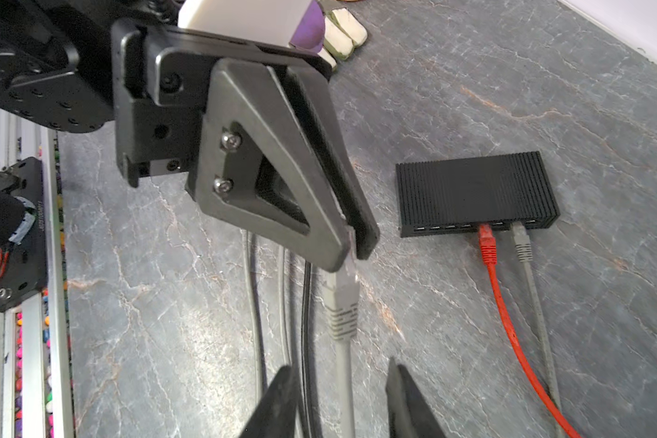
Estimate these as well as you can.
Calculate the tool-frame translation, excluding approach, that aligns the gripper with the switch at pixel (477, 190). 0.134 m to the right / 0.037 m down
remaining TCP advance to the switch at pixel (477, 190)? about 0.211 m
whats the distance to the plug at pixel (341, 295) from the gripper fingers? about 0.033 m
